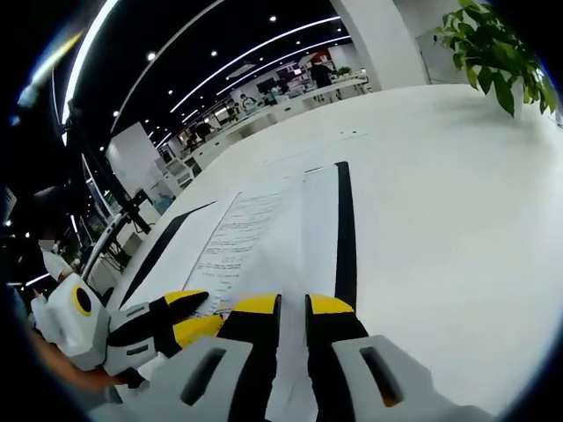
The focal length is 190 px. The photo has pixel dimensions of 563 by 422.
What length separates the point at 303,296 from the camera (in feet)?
0.420

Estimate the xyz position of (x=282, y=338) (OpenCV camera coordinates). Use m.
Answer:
(-0.004, 0.083, 0.105)

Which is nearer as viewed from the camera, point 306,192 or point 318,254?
point 318,254

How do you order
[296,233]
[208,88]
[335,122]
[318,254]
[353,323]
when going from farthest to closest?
1. [208,88]
2. [335,122]
3. [296,233]
4. [318,254]
5. [353,323]

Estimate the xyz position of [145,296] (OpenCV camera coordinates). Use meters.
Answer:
(-0.253, 0.143, 0.232)

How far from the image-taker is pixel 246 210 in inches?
10.51

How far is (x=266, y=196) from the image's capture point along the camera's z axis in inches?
10.68

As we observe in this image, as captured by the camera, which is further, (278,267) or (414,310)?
(278,267)

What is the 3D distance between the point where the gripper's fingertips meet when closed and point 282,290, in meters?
0.017

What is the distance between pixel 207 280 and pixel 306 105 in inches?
94.39

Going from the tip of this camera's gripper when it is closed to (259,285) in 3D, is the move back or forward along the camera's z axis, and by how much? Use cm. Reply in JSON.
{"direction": "forward", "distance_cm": 2.8}

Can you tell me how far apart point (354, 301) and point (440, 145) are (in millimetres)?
260

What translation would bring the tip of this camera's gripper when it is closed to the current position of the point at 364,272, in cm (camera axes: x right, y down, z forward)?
(5.4, -1.8, 0.5)

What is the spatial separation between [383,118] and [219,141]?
8.416ft

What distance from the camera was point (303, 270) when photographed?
14.8cm

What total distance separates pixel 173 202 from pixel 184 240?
44.7 cm

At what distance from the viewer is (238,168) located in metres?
0.523

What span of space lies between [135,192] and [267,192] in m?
4.901

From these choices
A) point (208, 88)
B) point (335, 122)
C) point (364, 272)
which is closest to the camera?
point (364, 272)

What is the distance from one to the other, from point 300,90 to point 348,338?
4.226 m

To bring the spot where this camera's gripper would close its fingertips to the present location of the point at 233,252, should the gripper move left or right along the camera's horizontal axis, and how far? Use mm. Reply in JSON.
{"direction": "left", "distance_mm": 68}

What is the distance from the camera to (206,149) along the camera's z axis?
101.53 inches

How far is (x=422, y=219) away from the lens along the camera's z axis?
136mm

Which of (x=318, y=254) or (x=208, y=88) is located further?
(x=208, y=88)

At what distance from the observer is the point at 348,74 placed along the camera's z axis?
12.157 ft

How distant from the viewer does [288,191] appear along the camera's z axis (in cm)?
25.9

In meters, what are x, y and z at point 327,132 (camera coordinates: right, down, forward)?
(0.097, -0.210, 0.426)
